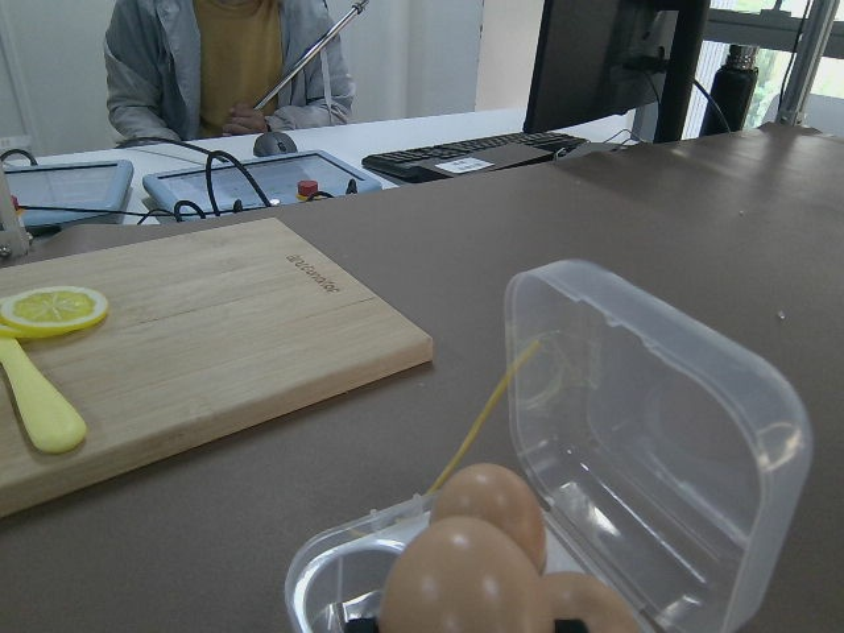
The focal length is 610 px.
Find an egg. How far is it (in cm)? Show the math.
Location: (484, 491)
Endpoints: (444, 484), (543, 528)
Apparent size = √((543 - 444)² + (528 - 484)²) = 108 px
True size ≈ 3.7 cm
Depth = focal length · true size / apparent size = 610 · 3.7 / 108 = 20.9 cm
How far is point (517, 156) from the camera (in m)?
0.954
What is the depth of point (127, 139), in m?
1.526
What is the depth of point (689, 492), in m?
0.269
